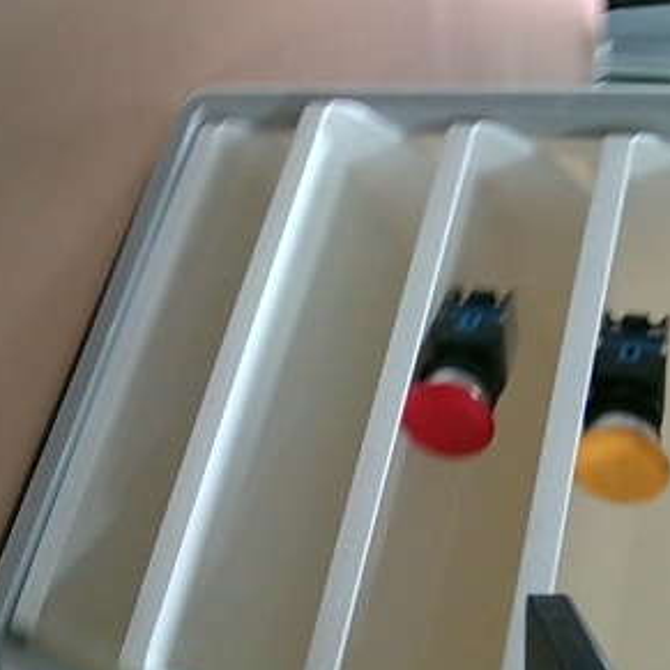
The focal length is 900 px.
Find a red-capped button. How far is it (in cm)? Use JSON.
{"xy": [445, 415], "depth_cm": 34.7}
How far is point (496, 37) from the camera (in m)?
0.956
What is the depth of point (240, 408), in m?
0.369
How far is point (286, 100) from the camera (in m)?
0.423
